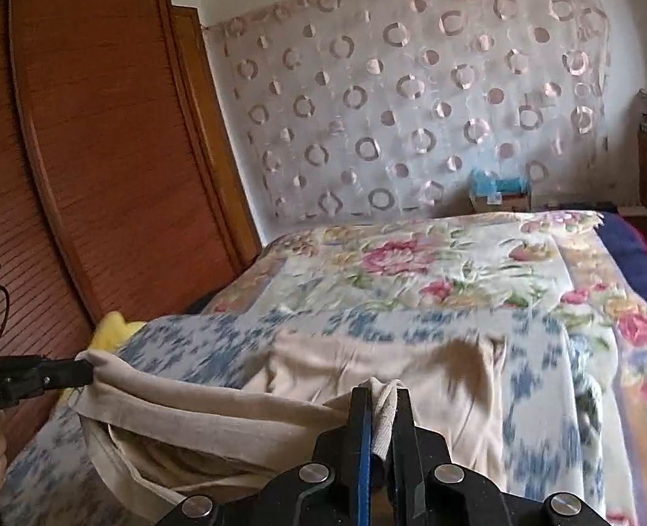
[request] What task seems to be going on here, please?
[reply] The grippers seem to be handling a beige garment, perhaps to fold or spread it out.
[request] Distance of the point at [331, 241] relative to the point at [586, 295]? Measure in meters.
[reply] 1.00 meters
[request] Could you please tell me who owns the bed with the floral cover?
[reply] Sorry, the photo can't show that.
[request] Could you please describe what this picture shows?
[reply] Black robotic grippers are holding a beige piece of clothing over a blue-and-white patterned surface, with a floral-covered bed, a reddish-brown wooden panel and a curtain with circle designs behind it.
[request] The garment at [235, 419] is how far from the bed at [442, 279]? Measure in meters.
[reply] 0.95 meters
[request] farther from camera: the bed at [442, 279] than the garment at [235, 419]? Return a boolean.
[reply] true
